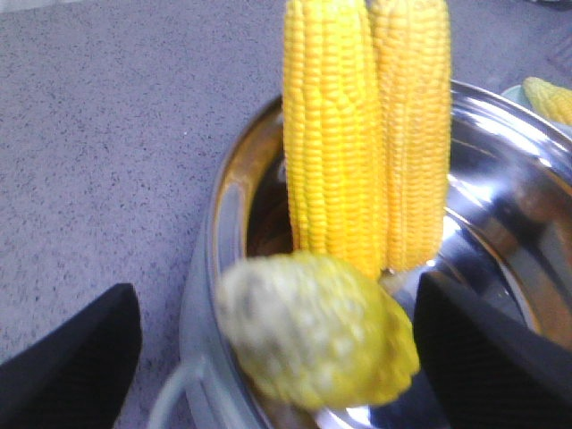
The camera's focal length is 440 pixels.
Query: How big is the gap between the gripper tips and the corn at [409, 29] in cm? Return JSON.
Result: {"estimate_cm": 15.1}
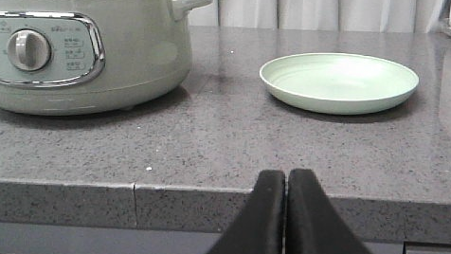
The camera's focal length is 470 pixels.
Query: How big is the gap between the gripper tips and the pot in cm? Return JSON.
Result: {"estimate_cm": 39.6}
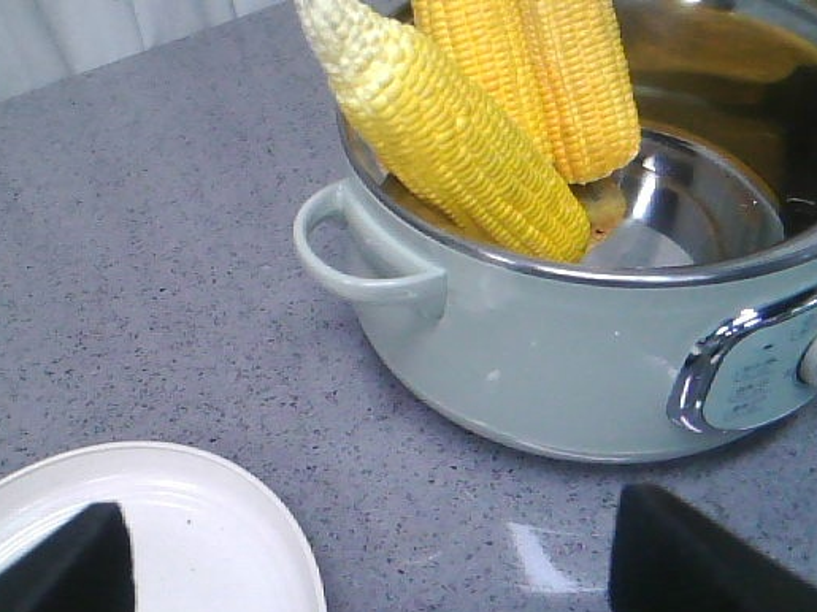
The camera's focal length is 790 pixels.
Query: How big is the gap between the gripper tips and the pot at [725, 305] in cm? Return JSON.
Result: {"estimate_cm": 19.9}
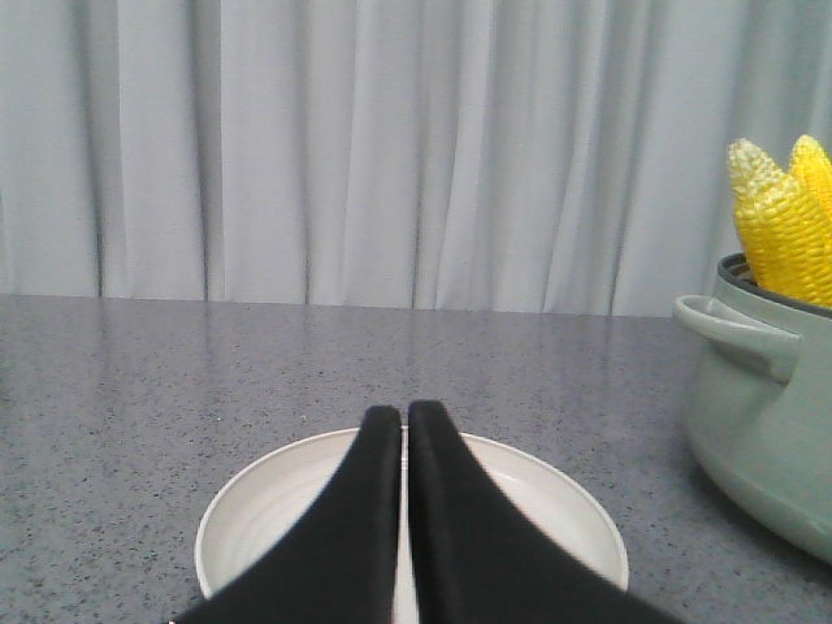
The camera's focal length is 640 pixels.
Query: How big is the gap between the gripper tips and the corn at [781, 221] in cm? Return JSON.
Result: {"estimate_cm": 29.5}
